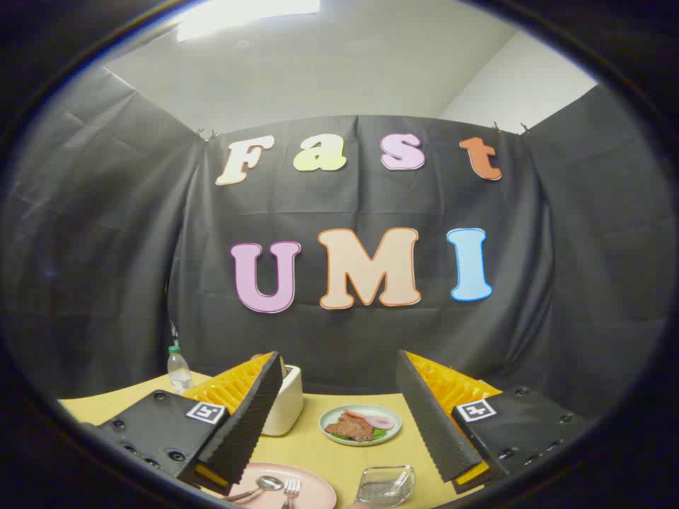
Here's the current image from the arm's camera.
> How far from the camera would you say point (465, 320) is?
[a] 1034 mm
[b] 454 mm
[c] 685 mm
c
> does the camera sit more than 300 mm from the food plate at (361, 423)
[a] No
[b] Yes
b
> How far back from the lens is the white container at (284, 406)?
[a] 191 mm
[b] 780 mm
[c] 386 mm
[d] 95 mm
c
